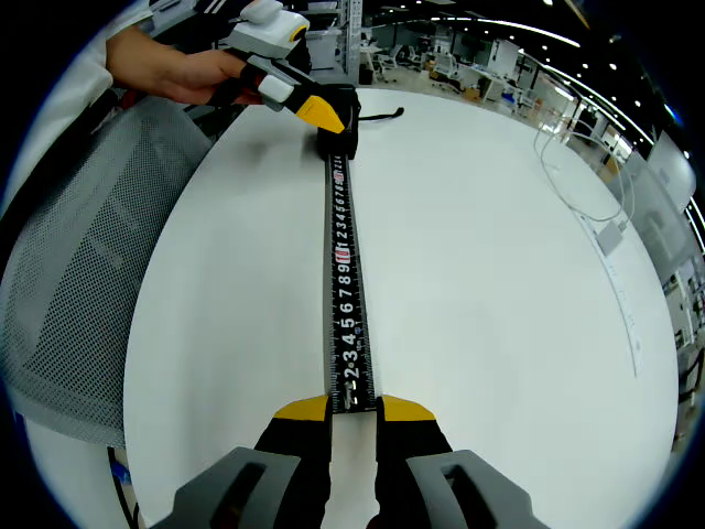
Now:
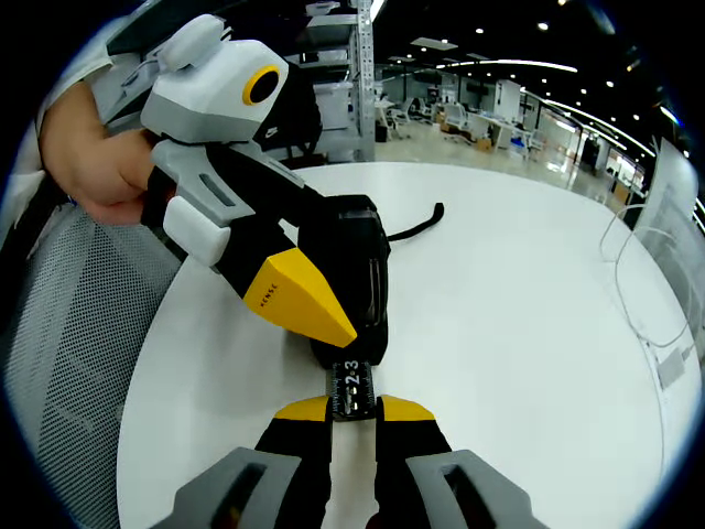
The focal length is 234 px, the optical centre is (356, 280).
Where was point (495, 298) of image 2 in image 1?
[430, 148]
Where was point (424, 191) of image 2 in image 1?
[392, 103]
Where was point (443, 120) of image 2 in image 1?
[432, 68]
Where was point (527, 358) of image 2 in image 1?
[450, 174]
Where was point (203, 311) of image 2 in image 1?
[241, 155]
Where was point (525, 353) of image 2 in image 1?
[449, 171]
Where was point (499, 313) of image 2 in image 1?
[432, 154]
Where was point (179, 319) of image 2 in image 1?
[221, 162]
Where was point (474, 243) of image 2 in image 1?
[421, 127]
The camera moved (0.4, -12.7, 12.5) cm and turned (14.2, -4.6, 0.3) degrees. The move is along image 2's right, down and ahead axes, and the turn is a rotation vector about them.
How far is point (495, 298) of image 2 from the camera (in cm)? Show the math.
Same point in image 1: (430, 148)
Lens distortion: too large to triangulate
Depth by eye ≈ 17.8 cm
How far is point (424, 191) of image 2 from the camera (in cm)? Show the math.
Same point in image 1: (392, 103)
Lens distortion: too large to triangulate
Depth by eye ≈ 31.7 cm
